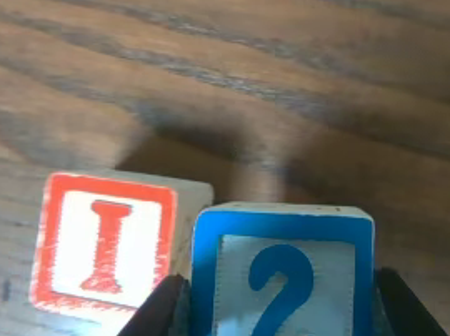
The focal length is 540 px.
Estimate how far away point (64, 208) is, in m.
0.116
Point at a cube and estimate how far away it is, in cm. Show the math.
Location: (284, 255)
Edges: (192, 299), (370, 305)
Apparent size = sqrt((370 - 192)^2 + (305 - 299)^2) = 178 px
Physical size: about 2.8 cm
Depth = focal length * physical size / apparent size = 540 * 2.8 / 178 = 8.5 cm
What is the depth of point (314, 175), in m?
0.138
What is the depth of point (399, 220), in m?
0.134
